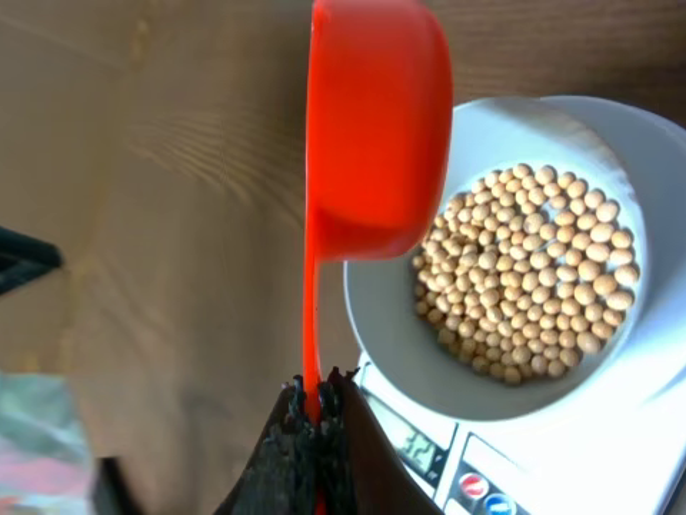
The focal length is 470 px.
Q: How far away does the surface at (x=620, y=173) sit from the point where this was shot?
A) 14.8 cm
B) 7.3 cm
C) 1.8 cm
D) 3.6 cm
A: A
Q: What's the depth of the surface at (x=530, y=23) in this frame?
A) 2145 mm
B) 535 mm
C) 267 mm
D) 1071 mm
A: C
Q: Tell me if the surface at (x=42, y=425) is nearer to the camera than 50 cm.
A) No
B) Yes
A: A
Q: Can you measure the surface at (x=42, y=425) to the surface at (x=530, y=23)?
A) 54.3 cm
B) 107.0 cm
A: B
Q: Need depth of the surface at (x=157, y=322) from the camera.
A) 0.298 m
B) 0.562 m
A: B
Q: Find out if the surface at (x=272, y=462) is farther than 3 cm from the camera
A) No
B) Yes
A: B
